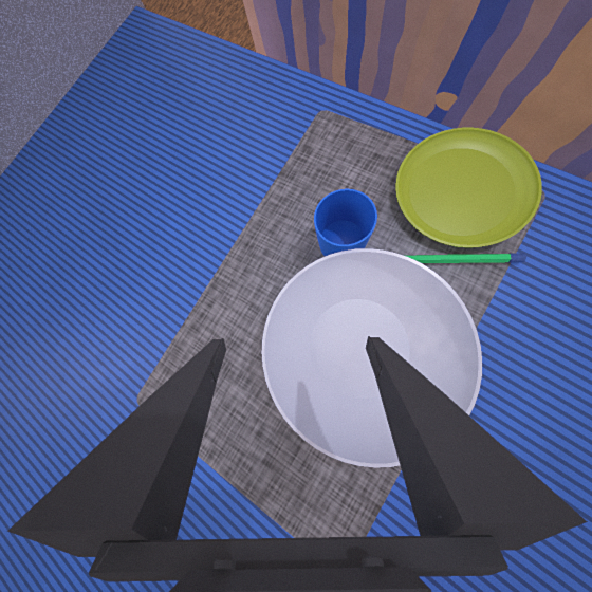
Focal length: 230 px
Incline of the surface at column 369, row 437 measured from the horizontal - 51°
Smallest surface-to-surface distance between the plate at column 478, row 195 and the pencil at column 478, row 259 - 0.6 centimeters
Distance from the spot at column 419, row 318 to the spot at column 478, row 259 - 8.3 centimeters
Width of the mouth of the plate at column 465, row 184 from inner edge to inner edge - 12.9 centimeters
